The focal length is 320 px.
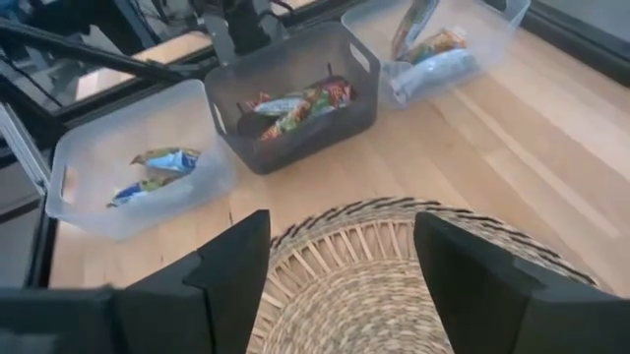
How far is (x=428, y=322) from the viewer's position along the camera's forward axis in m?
0.253

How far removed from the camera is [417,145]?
0.373 metres

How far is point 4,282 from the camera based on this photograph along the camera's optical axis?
0.376 meters

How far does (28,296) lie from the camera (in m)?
0.033

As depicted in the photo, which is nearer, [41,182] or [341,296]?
[341,296]

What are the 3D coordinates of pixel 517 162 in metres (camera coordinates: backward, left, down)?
(-0.334, -0.216, -0.012)

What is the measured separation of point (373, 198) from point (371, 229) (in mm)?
39

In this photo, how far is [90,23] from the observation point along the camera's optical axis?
1610 millimetres

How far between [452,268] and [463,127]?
13.13 inches

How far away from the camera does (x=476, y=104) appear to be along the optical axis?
38.9 centimetres

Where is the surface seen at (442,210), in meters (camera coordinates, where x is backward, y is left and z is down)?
(-0.318, -0.129, 0.037)

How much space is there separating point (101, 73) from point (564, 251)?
2.507 ft

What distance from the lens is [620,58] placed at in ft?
1.212

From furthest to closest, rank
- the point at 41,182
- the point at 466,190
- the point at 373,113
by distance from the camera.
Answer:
the point at 41,182, the point at 373,113, the point at 466,190

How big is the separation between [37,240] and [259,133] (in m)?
0.329

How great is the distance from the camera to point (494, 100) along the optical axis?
386 mm

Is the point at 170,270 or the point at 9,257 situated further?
the point at 9,257

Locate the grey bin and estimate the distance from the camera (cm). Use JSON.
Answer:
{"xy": [290, 98], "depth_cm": 37.3}
